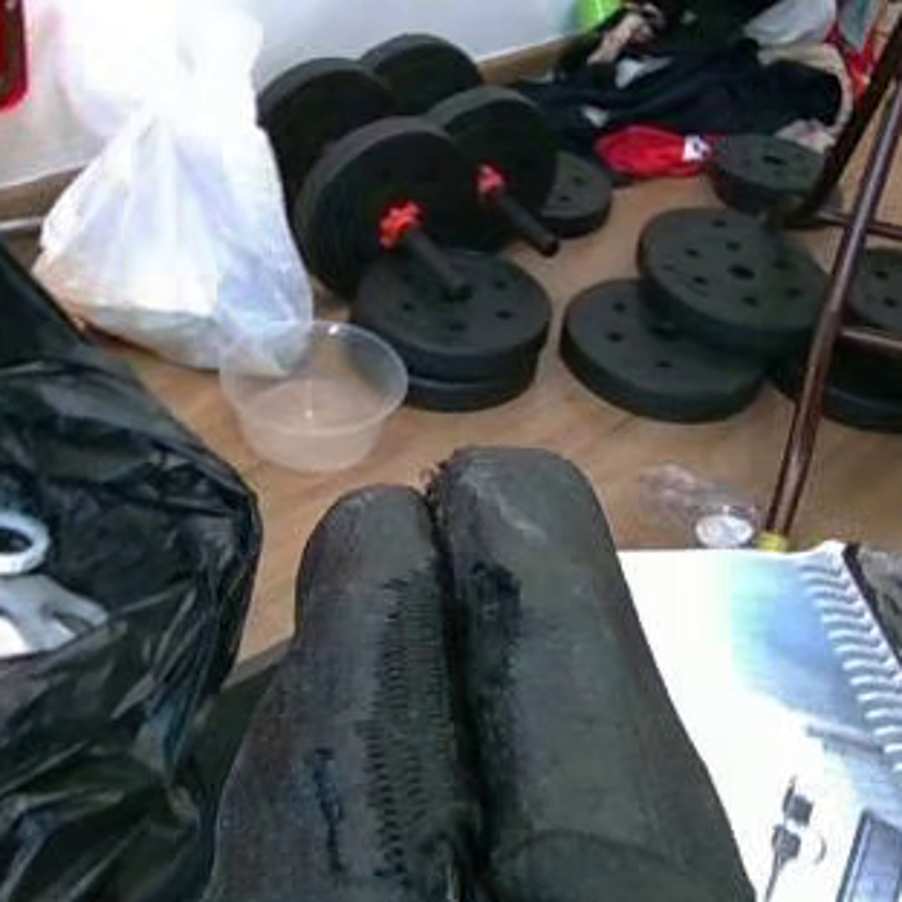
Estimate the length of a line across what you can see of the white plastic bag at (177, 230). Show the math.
Actual size ≈ 35.3 cm
Edges: (168, 358), (195, 0)
Size in pixels = √((195 − 168)² + (358 − 0)²) = 359 px
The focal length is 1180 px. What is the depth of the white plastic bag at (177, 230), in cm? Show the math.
Distance from the camera = focal length × actual size / size in pixels = 1180 × 35.3 / 359 = 116.0 cm
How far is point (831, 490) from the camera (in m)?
1.084
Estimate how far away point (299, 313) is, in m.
1.138
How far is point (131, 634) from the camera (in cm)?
66.8
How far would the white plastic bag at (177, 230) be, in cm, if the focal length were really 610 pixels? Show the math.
Distance from the camera = focal length × actual size / size in pixels = 610 × 35.3 / 359 = 60.0 cm
